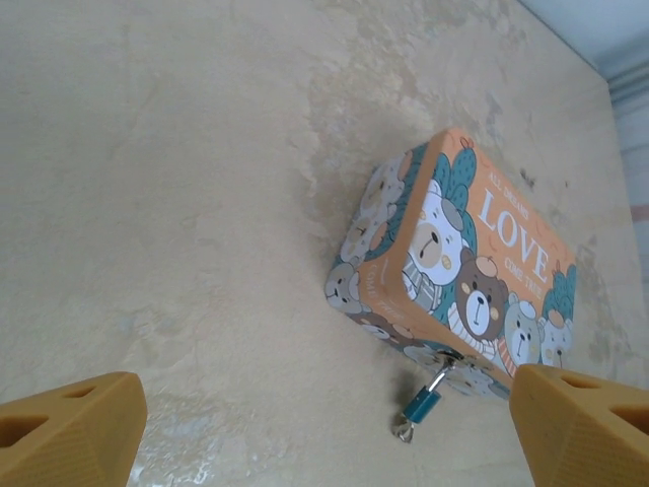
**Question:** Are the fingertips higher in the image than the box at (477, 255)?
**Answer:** no

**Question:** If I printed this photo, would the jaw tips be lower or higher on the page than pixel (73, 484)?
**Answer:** higher

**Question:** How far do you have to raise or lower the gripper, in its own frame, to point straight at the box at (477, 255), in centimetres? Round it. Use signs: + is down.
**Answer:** 4

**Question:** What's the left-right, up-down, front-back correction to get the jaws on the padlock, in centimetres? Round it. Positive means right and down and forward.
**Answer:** [7, 14, 12]

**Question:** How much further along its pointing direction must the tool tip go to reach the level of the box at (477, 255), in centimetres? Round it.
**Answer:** 15

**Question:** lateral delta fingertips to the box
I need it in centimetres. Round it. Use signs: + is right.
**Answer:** 9

